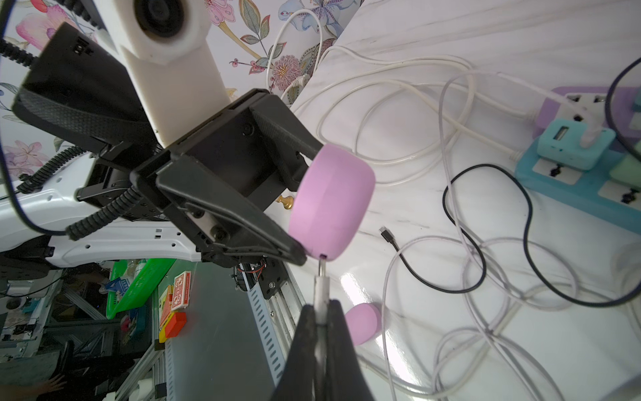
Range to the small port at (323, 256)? 3.6 inches.
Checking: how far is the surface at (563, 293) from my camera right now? 8.7 inches.
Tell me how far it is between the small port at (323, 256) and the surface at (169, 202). 3.6 inches.
